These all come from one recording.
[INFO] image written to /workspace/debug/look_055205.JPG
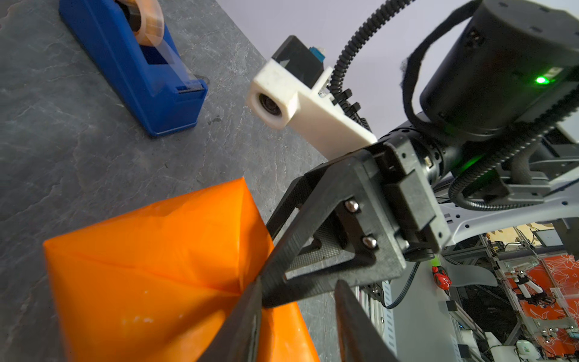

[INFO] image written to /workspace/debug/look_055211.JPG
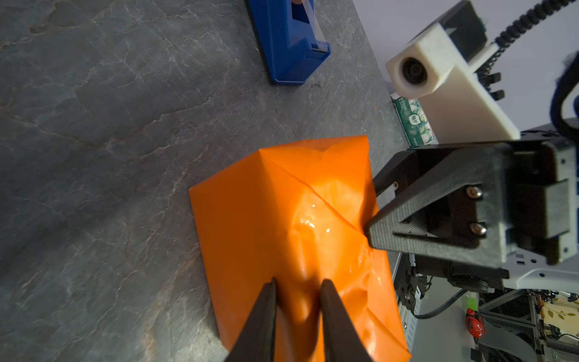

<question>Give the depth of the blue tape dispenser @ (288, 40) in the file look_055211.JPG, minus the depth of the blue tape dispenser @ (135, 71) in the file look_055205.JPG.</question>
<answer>0.034 m</answer>
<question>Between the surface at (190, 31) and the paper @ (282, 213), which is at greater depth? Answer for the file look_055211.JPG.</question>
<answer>the surface at (190, 31)</answer>
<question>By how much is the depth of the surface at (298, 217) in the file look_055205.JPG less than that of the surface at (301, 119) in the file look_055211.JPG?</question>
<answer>0.186 m</answer>
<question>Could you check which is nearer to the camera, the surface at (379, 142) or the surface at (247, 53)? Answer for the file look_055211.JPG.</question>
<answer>the surface at (247, 53)</answer>
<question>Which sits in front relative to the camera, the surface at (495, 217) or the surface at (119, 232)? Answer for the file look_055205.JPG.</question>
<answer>the surface at (119, 232)</answer>
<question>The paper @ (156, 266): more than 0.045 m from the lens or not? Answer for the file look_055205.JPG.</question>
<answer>yes</answer>
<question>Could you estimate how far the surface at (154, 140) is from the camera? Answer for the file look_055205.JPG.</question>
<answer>roughly 0.228 m</answer>
